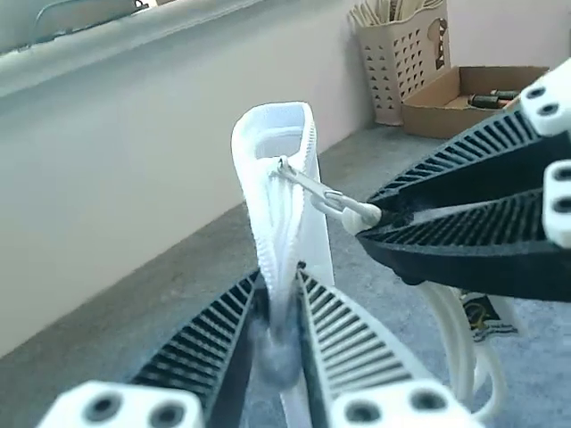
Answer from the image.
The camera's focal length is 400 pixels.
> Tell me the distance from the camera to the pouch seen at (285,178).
15 centimeters
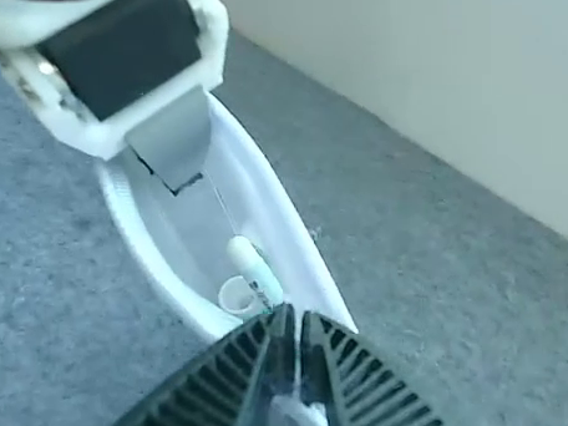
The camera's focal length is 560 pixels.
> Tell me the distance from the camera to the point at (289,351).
12 centimeters
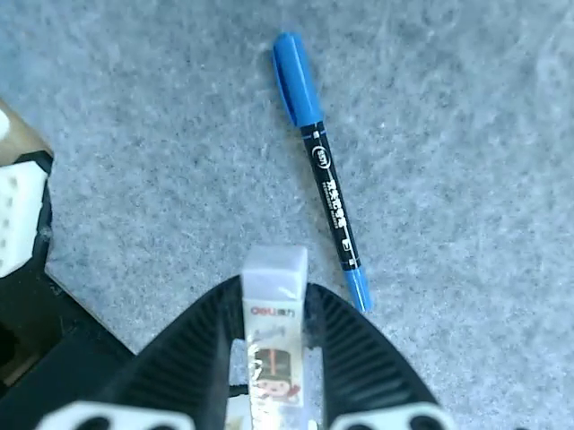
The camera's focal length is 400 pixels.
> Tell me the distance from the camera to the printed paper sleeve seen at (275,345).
12 centimeters
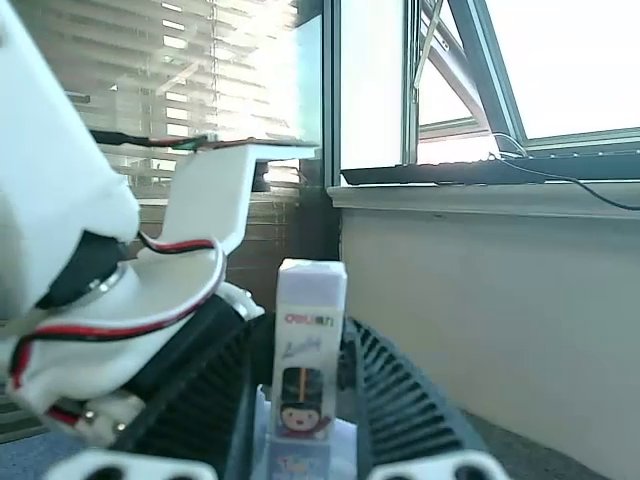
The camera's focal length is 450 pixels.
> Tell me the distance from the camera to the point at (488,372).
51 centimeters
